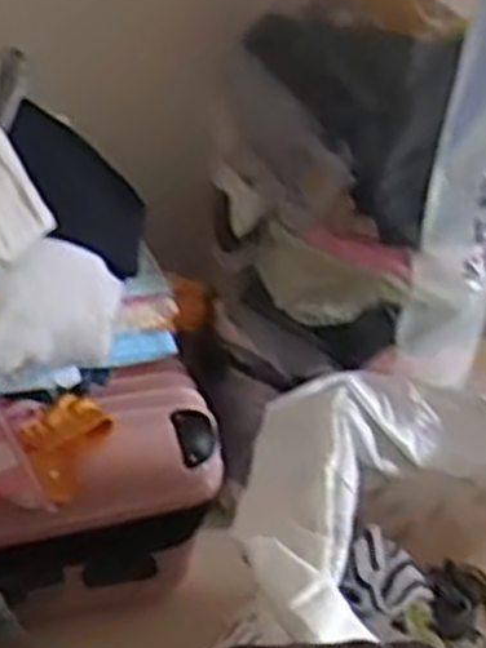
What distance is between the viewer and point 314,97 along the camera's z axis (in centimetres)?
104.8

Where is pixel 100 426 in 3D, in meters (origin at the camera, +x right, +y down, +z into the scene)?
(-0.147, 0.106, 1.057)

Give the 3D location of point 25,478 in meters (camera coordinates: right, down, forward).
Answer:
(-0.211, 0.150, 0.991)

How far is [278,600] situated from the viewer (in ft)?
2.06

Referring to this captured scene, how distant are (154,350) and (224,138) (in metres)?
0.25

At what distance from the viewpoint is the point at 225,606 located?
44.70 inches

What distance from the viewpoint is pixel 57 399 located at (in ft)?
3.46

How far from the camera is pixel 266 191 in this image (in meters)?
1.11

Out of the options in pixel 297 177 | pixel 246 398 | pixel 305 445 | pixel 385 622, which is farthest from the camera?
pixel 246 398

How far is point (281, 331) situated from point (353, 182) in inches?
8.36

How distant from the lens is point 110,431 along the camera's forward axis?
1.06 meters

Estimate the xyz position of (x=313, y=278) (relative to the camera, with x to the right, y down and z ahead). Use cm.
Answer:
(7.4, -4.9, 111.5)

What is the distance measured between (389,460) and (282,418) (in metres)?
0.15

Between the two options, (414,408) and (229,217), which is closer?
(414,408)

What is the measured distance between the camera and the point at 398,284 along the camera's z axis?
3.610ft

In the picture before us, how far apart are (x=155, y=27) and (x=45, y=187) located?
0.41 metres

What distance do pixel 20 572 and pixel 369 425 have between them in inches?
15.82

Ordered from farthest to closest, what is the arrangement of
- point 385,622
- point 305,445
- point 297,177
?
point 297,177
point 385,622
point 305,445

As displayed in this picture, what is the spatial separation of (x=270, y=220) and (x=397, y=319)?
17.3 cm

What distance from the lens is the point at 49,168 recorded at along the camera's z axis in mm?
987

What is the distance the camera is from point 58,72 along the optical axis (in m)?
1.41

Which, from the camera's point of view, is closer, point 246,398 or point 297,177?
point 297,177

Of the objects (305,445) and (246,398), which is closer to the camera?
(305,445)
